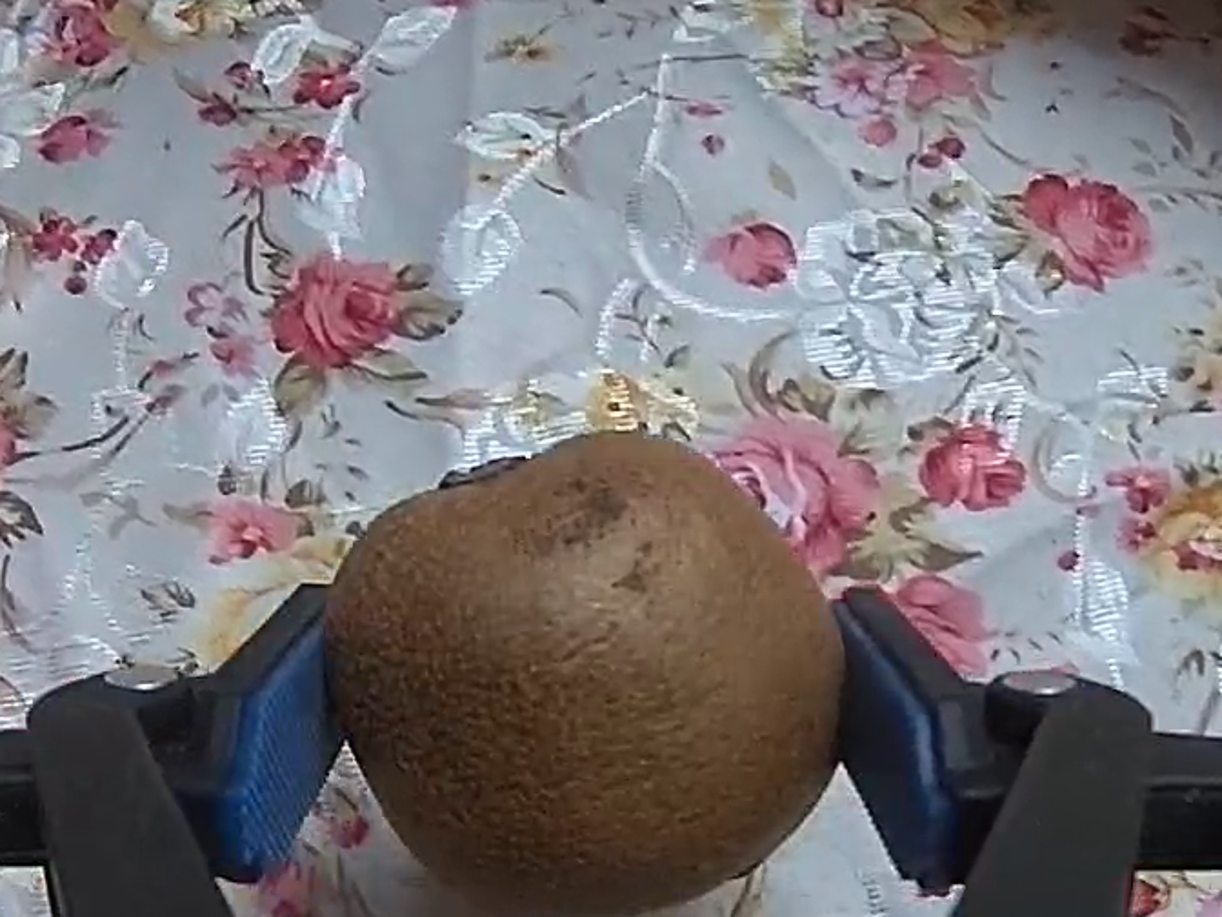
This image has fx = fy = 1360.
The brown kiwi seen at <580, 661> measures 4.7 cm across.
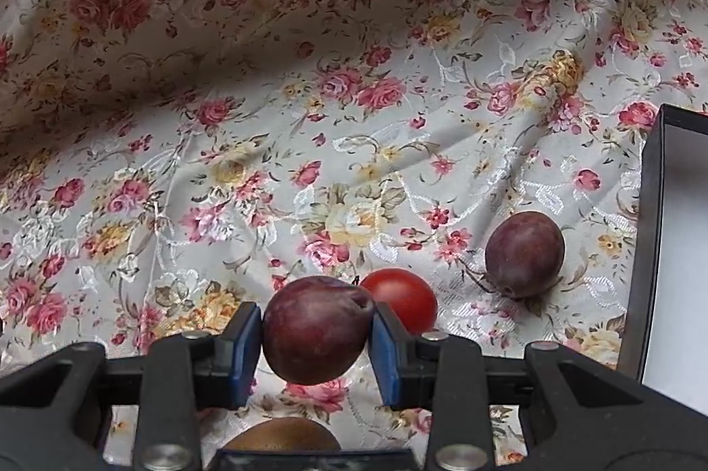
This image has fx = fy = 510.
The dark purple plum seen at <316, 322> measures 2.6 cm across.
